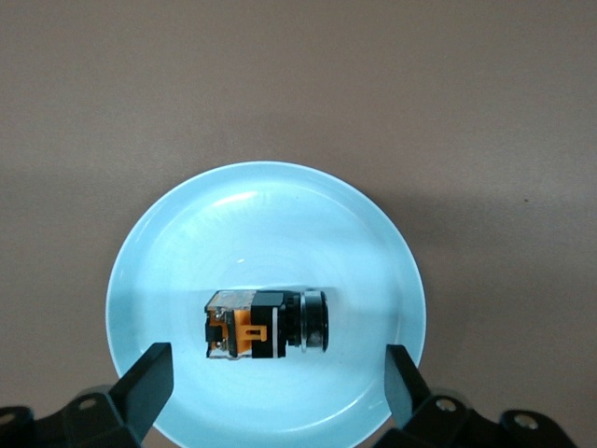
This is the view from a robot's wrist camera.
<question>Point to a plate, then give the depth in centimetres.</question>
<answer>(280, 216), 21.7 centimeters</answer>
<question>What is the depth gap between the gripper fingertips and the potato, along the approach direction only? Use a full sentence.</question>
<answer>I don't see any potato in this image.</answer>
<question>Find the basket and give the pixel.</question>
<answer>I can't find the basket in this picture.</answer>
